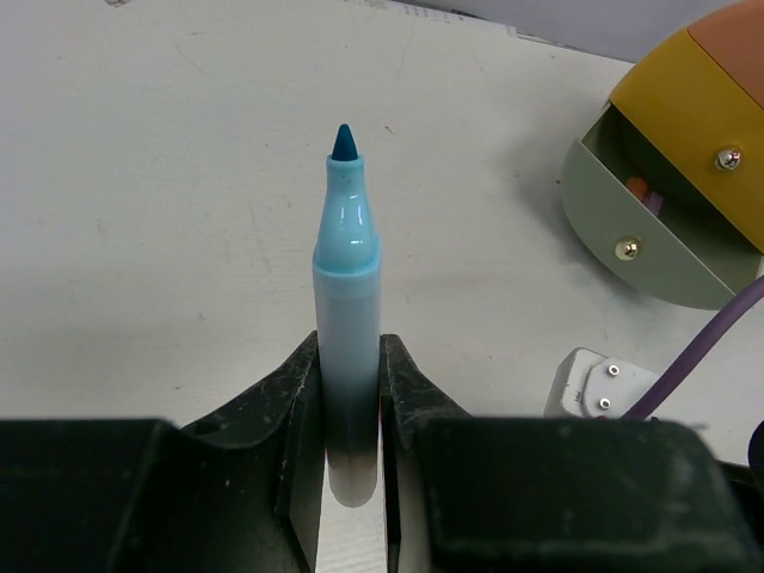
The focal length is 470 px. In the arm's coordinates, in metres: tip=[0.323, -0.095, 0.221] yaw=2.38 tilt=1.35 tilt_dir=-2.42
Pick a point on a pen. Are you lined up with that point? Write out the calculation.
Pen: at (349, 250)
Going straight down, the gripper lands at: (258, 434)
Error right in the image ≈ -0.021 m, ignoring height (the point only appears right of the landing spot because of the viewpoint)
Error up in the image ≈ 0.000 m
Image right, in the arm's axes = (cos(yaw), sin(yaw)) = (cos(2.38), sin(2.38)) = (-0.724, 0.690)
Image up, in the arm's axes = (-sin(yaw), cos(yaw)) = (-0.690, -0.724)
Move = error right × image right + error up × image up = -0.021 × (-0.724, 0.690) + 0.000 × (-0.690, -0.724) = (0.015, -0.014) m
New position = tip + move = (0.323, -0.095) + (0.015, -0.014) = (0.338, -0.109) m
Length of the move = √(0.015² + (-0.014)²) = 0.021 m
Lined up (within 0.02 m)? 0.021 ≥ 0.02, so no
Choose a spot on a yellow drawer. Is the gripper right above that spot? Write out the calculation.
Yellow drawer: at (677, 96)
Going straight down, the gripper lands at: (258, 434)
Error right in the image ≈ 0.311 m
Error up in the image ≈ 0.284 m
Image right, in the arm's axes = (cos(yaw), sin(yaw)) = (cos(2.38), sin(2.38)) = (-0.724, 0.690)
Image up, in the arm's axes = (-sin(yaw), cos(yaw)) = (-0.690, -0.724)
Move = error right × image right + error up × image up = 0.311 × (-0.724, 0.690) + 0.284 × (-0.690, -0.724) = (-0.421, 0.009) m
New position = tip + move = (0.323, -0.095) + (-0.421, 0.009) = (-0.098, -0.086) m
Length of the move = √((-0.421)² + 0.009²) = 0.421 m
Lined up (within 0.02 m)? 0.421 ≥ 0.02, so no
